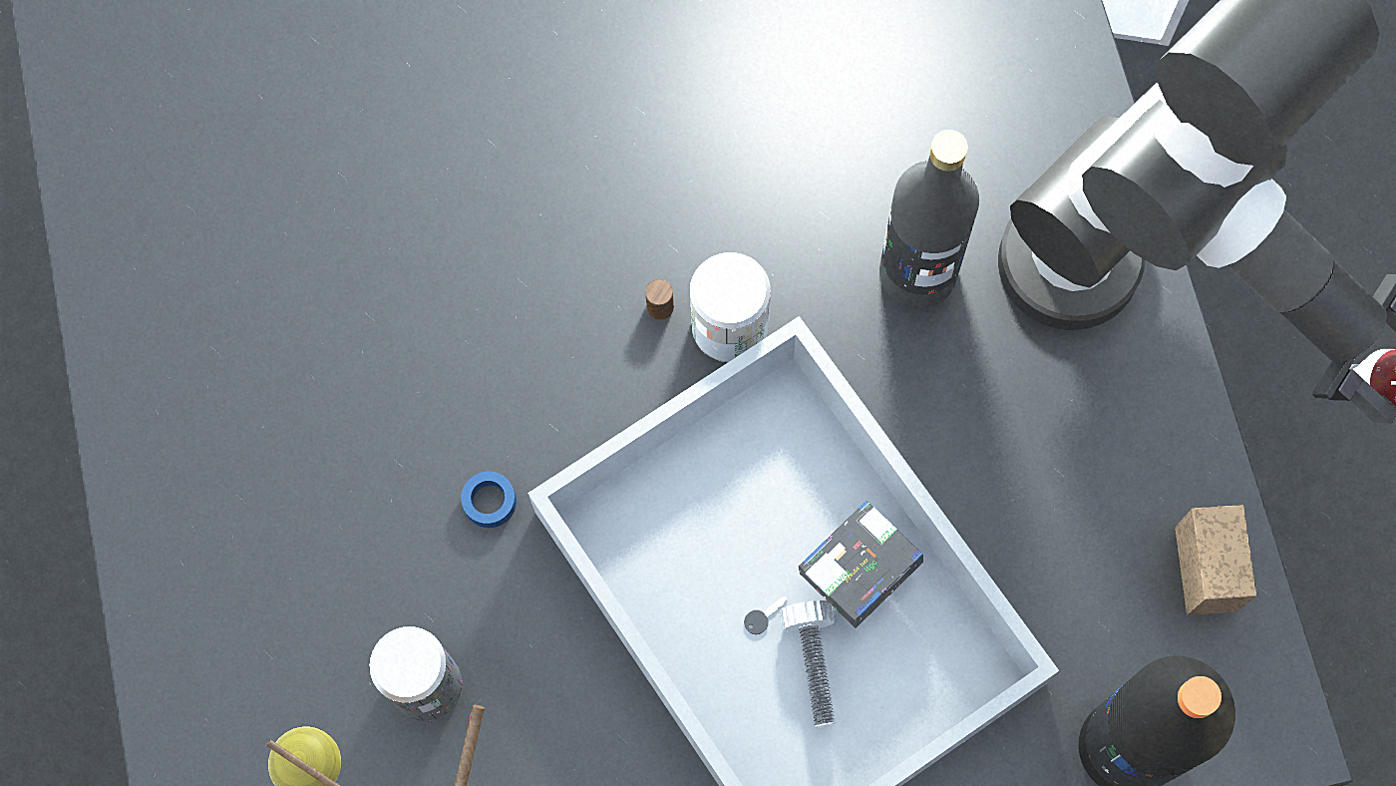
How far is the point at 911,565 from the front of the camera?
185.5cm

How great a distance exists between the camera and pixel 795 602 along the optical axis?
191.7 cm

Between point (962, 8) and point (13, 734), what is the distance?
162.9 centimetres

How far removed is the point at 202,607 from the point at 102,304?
32.2 centimetres

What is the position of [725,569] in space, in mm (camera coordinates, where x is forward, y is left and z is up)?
(1928, -26, -164)

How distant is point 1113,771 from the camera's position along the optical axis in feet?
5.85

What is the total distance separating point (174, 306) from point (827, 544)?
26.77 inches

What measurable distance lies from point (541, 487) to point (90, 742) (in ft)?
3.96

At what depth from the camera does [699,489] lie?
1950mm

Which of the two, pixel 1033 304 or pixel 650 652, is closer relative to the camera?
pixel 650 652

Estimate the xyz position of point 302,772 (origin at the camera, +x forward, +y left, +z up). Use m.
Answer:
(1.606, 0.307, -0.294)

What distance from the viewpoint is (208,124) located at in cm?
207.0

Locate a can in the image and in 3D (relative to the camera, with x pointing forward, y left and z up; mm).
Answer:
(416, 673), at (1784, 243, -242)

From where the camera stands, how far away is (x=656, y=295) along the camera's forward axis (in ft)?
6.45

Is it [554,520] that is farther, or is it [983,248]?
[983,248]

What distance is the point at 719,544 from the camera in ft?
6.35

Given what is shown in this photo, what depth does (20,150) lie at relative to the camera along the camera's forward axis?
305.3 cm

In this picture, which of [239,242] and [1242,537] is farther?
[239,242]

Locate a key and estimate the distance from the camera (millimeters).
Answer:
[761,617], 1910 millimeters
